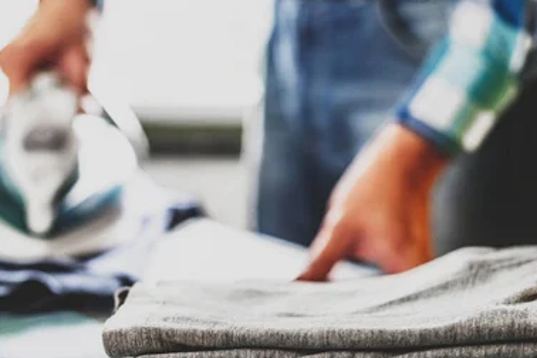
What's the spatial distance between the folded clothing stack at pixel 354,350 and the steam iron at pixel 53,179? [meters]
0.385 m
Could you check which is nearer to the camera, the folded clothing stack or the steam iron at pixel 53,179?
the folded clothing stack
